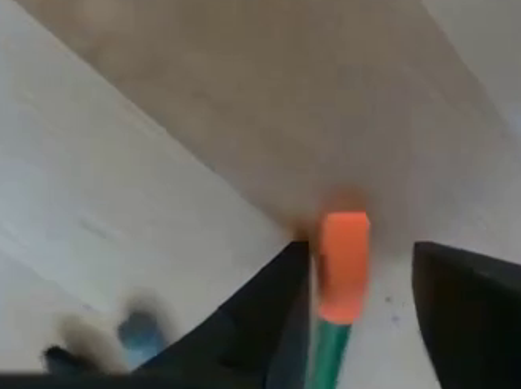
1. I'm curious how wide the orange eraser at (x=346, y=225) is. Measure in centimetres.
1.0 centimetres
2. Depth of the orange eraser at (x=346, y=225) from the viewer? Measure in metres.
0.107 metres
